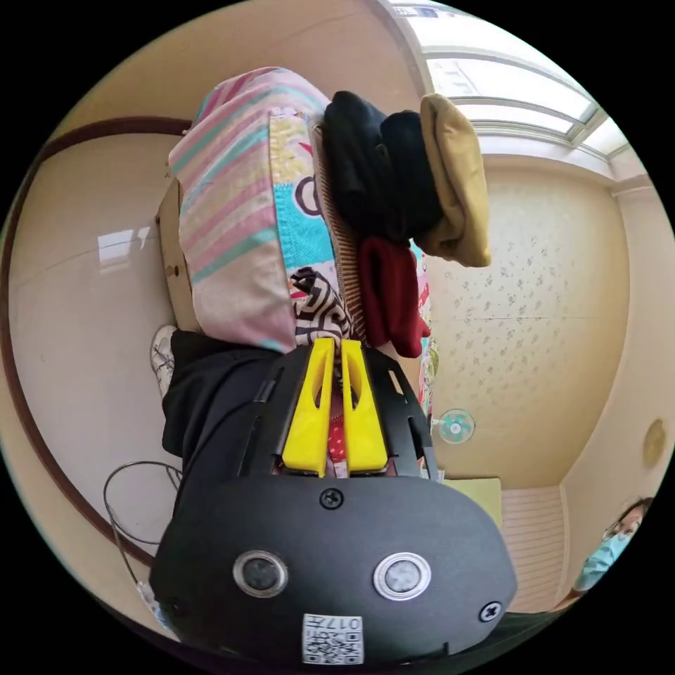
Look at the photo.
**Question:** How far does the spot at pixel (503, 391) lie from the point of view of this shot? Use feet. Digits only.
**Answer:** 6.3

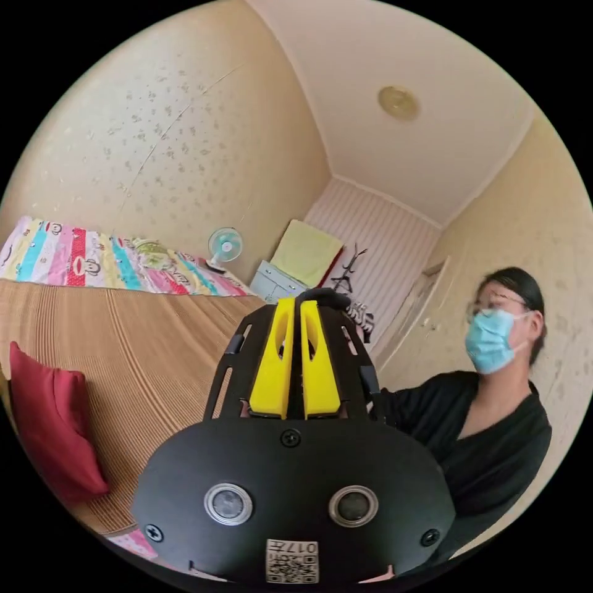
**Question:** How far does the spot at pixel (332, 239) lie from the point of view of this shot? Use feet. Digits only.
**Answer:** 10.2

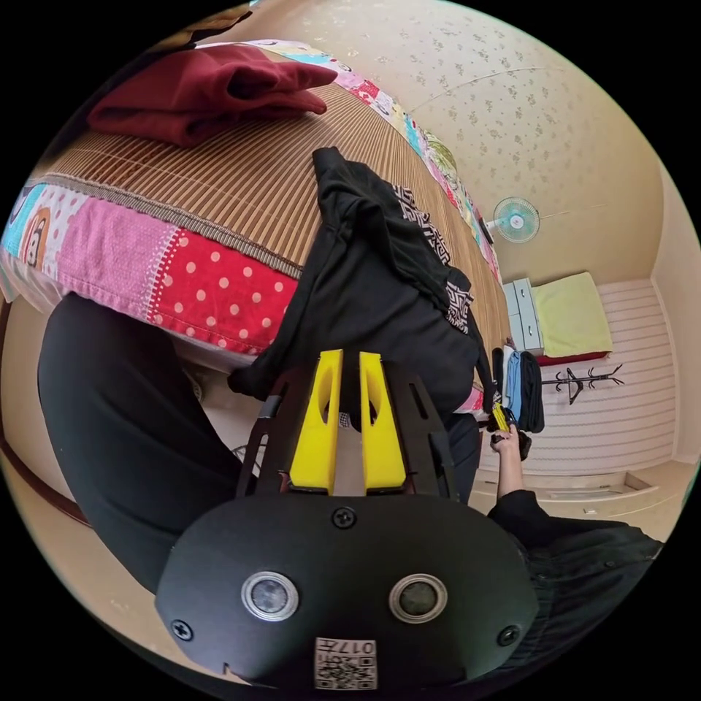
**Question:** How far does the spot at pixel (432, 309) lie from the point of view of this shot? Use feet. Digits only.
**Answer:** 1.3

